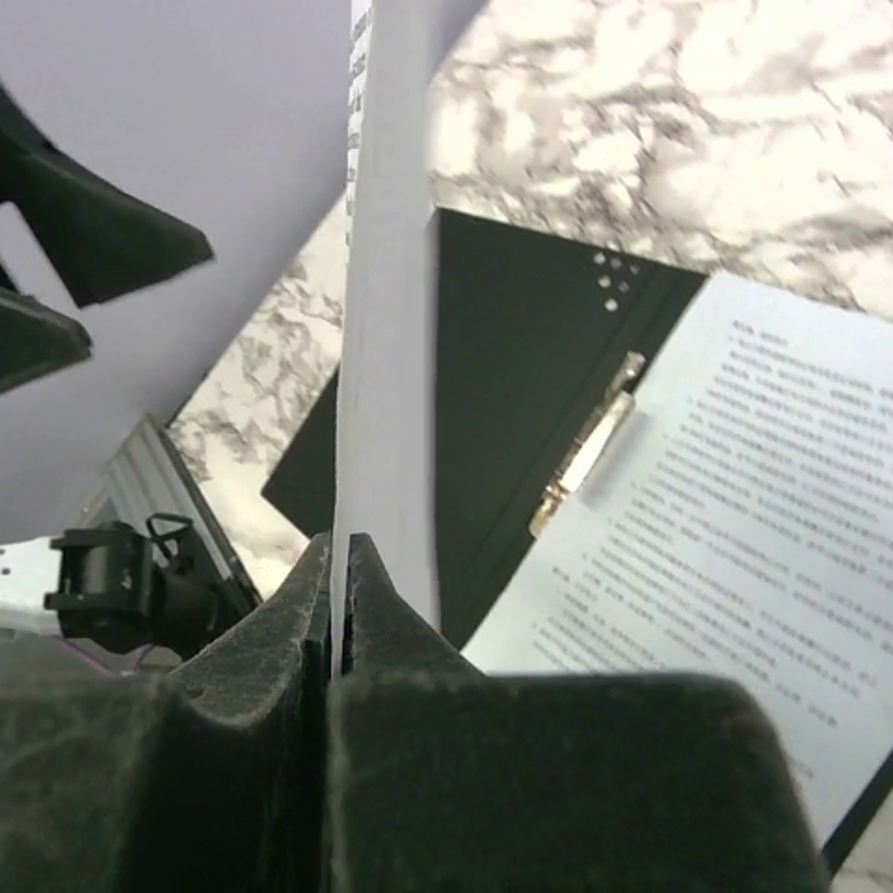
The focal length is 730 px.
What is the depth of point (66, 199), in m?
0.292
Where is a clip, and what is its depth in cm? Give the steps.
Position in the image: (607, 417)
Opposite edges: (535, 534), (645, 357)
Span in pixels = sqrt((645 - 535)**2 + (534 - 357)**2) = 208 px
Actual span ~ 13.6 cm
Depth = focal length * actual span / span in pixels = 730 * 13.6 / 208 = 47.7 cm
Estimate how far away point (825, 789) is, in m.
0.335
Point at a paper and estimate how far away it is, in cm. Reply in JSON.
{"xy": [765, 534], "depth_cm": 39.2}
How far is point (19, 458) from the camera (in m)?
0.803
